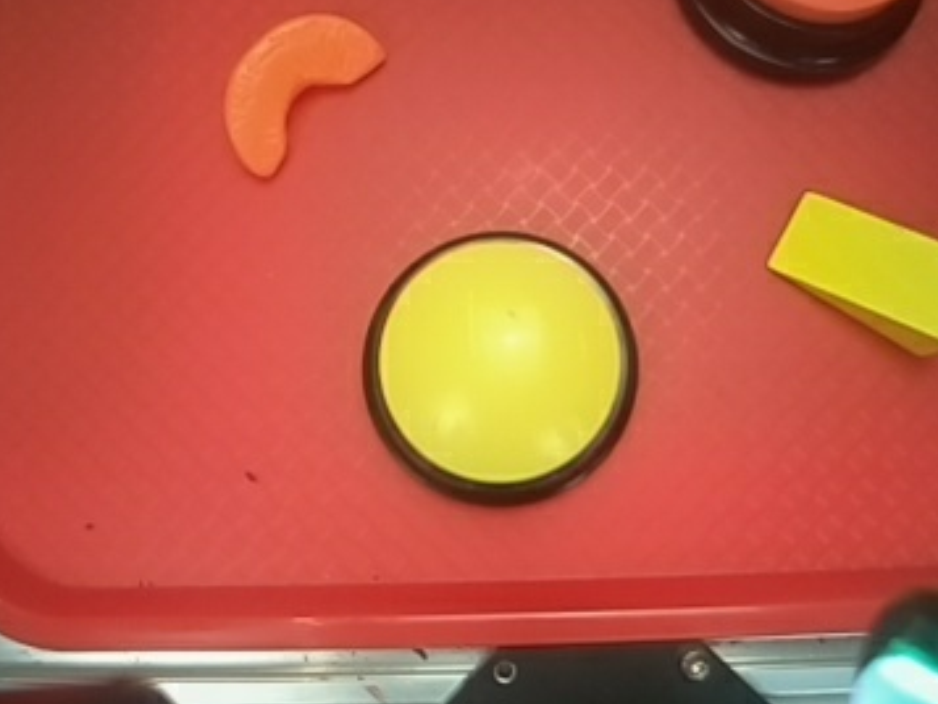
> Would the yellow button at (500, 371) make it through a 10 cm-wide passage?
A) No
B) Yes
B
